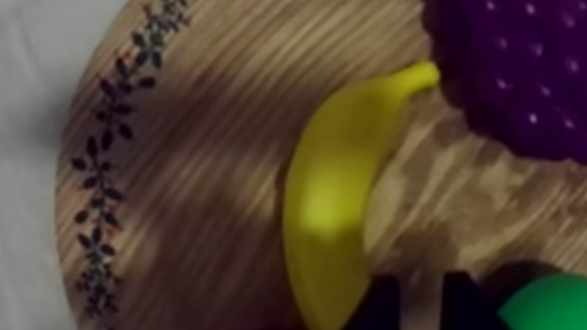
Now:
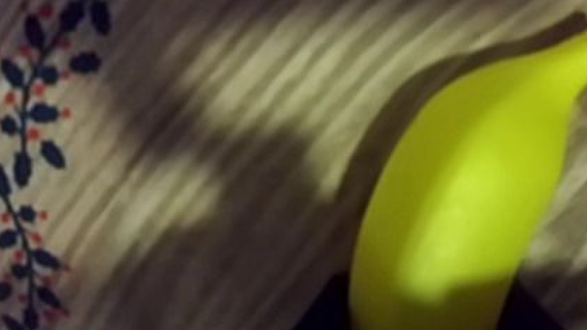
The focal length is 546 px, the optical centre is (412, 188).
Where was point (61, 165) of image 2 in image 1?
[128, 136]
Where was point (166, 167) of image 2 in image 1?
[186, 138]
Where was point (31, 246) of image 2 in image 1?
[104, 185]
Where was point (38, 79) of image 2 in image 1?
[120, 90]
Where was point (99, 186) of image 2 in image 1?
[148, 148]
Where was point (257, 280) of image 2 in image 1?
[233, 203]
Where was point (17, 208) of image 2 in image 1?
[99, 162]
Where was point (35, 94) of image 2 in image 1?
[117, 98]
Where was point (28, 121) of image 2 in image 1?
[112, 113]
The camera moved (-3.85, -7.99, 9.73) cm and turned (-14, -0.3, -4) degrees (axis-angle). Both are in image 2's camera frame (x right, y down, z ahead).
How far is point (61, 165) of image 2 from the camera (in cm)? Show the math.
In image 1: (128, 136)
Lens distortion: too large to triangulate
Depth ≈ 11.2 cm
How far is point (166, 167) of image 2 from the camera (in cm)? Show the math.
In image 1: (186, 138)
Lens distortion: too large to triangulate
Depth ≈ 12.0 cm
